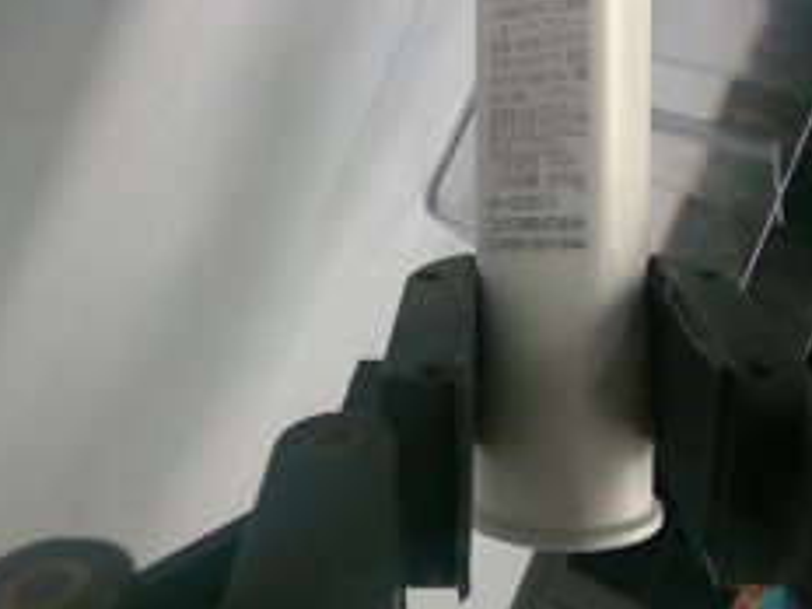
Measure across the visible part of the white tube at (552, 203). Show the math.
Actual size: about 1.8 cm
Edges: (477, 203), (645, 203)
Size in the image = 645 - 477 = 168 px
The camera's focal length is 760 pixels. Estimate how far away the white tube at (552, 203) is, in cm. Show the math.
Depth = focal length * actual size / size in the image = 760 * 1.8 / 168 = 8.1 cm
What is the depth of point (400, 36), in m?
0.171
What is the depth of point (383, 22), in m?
0.164
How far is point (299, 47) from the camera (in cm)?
14.7
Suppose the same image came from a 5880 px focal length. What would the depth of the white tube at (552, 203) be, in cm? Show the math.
Depth = focal length * actual size / size in the image = 5880 * 1.8 / 168 = 63.0 cm
